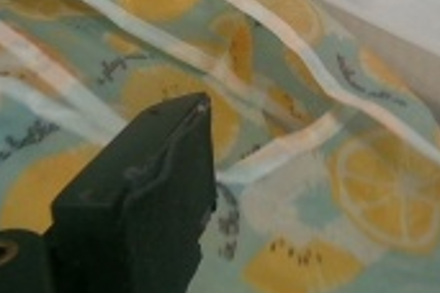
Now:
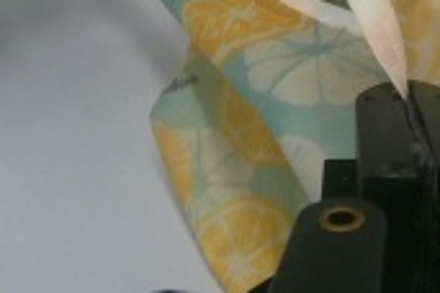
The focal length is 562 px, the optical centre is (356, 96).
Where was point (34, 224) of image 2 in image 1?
out of view
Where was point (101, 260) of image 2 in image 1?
out of view
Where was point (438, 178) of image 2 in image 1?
on the gripper
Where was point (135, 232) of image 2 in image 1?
out of view
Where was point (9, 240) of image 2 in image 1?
out of view
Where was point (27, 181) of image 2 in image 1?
out of view
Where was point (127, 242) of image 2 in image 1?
out of view
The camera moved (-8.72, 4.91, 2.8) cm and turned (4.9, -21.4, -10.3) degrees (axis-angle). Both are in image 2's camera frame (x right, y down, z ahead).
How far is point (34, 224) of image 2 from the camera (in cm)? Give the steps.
Same point in image 1: out of view, so can't triangulate
Depth by eye: about 23.9 cm
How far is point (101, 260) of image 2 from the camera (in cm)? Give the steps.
Same point in image 1: out of view, so can't triangulate
Depth by eye: about 22.0 cm
